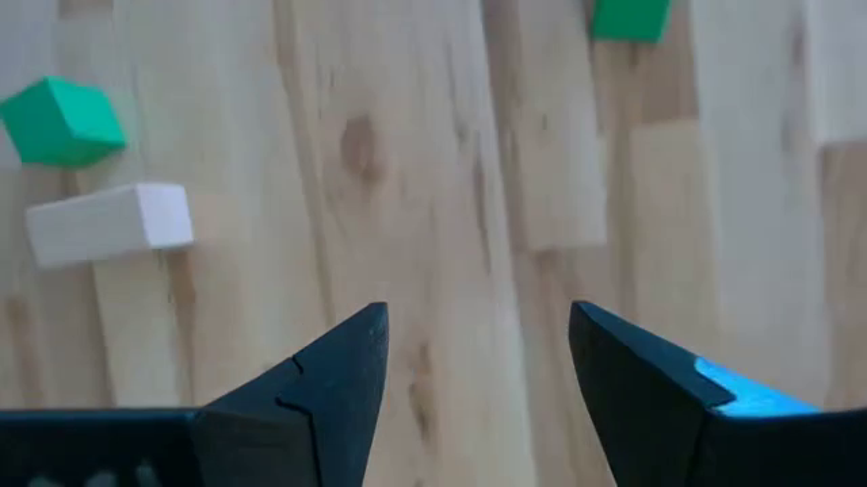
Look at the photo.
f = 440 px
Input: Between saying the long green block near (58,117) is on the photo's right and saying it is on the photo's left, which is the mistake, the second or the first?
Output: the first
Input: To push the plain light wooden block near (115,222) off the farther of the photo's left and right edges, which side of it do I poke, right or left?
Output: left
